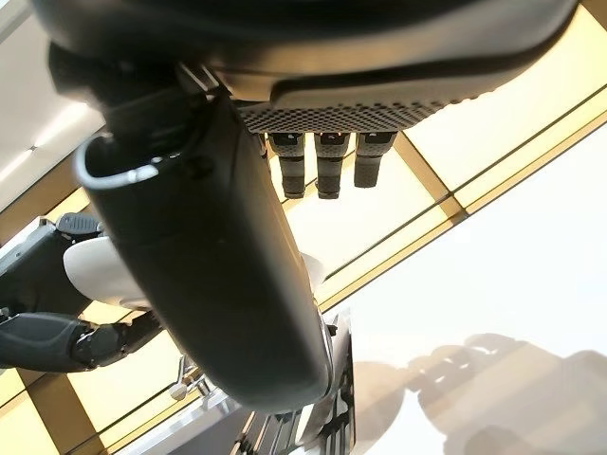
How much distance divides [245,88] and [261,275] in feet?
0.13

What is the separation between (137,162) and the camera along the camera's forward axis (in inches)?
2.01

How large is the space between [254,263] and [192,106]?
0.03m

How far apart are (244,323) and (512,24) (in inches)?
3.03

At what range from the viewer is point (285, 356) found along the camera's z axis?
0.08 m

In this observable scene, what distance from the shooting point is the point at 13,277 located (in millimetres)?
219

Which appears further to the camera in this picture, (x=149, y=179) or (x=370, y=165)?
(x=370, y=165)

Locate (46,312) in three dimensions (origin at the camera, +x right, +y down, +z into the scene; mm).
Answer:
(-204, 61, 230)

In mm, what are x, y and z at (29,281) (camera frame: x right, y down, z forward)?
(-212, 35, 224)

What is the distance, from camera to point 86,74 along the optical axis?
4.9 cm

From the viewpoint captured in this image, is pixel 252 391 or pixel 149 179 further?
pixel 252 391

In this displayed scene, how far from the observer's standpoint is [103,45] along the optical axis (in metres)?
0.05

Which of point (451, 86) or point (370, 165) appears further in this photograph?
point (370, 165)

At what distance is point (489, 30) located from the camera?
50mm

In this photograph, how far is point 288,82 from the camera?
0.191ft

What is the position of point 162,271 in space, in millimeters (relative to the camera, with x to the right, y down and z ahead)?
(-27, 7, 56)

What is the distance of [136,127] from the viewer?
49 mm

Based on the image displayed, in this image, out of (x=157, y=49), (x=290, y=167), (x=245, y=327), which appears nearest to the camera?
(x=157, y=49)

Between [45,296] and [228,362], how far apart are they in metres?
0.25

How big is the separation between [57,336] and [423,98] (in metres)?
0.28

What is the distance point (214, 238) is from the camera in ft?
0.18

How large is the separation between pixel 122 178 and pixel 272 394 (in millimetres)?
68

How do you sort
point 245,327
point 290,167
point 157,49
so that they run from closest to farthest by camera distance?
point 157,49 < point 245,327 < point 290,167
